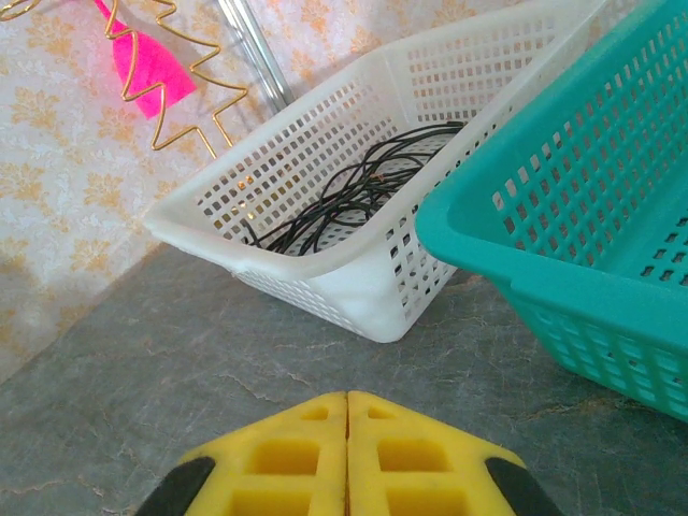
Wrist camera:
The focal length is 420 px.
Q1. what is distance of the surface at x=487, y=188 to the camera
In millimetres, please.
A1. Roughly 187 millimetres from the viewpoint.

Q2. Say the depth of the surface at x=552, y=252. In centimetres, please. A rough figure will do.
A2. Approximately 22 centimetres.

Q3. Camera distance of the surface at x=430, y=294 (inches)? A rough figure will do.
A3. 11 inches or so.

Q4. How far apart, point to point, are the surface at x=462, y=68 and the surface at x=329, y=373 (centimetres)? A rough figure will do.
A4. About 34 centimetres.

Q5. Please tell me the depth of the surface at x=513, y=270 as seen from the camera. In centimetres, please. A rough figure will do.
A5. About 13 centimetres from the camera.

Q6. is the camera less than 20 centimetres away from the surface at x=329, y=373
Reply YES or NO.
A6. NO

